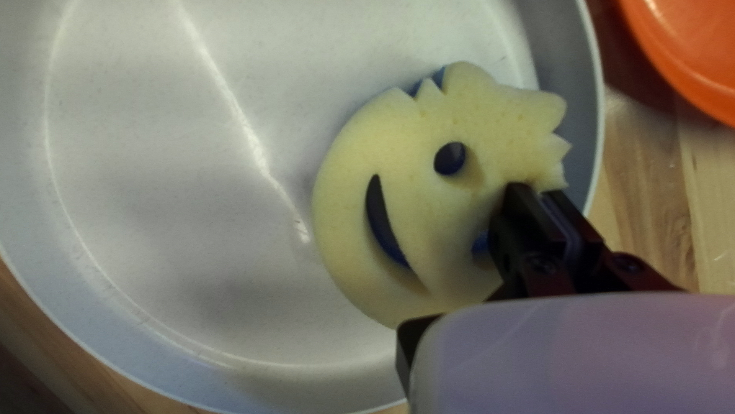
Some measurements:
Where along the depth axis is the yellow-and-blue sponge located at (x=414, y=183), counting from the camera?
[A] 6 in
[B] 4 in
[A]
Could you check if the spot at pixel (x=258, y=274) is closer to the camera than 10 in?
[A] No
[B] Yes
[B]
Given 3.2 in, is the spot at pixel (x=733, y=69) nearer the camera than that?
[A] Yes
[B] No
[B]
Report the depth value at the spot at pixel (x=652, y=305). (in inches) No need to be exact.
3 in
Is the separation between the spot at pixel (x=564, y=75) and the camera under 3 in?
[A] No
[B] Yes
[A]
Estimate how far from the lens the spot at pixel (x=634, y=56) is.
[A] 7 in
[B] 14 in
[A]
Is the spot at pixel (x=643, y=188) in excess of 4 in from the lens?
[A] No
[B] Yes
[B]
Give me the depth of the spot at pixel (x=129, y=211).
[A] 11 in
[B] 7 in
[B]
